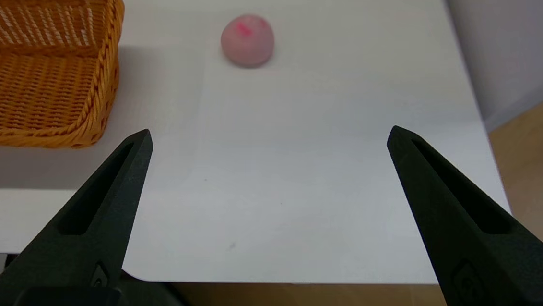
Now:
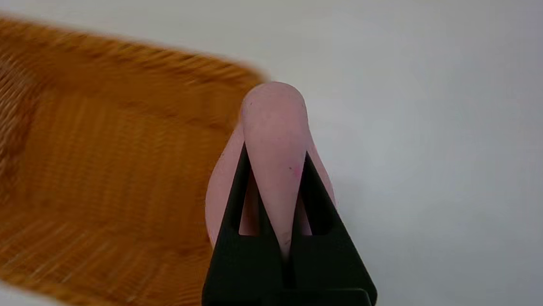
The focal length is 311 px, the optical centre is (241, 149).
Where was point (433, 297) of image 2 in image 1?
[280, 145]
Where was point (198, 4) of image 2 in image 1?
out of view
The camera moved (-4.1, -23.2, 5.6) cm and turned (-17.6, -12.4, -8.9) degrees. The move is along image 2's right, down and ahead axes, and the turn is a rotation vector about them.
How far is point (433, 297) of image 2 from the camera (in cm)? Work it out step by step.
Same point in image 1: (280, 145)
Lens distortion: small
Without the rotation = (280, 145) rotated by (17.6, 12.4, 8.9) degrees = (364, 56)
Disparity in y = 56 - 297 = -241 px
Pixels from centre = 56 - 149 = -93 px
Depth = (focal length * move down - pixels from centre * move ahead) / disparity = (311 * (-23.2) - (-93) * 5.6) / (-241) = (-7215.2 - (-520.8)) / (-241) = -6694.4 / (-241) = 27.8 cm
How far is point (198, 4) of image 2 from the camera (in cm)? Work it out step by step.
Same point in image 1: out of view, so can't triangulate
Depth by eye: about 34.0 cm
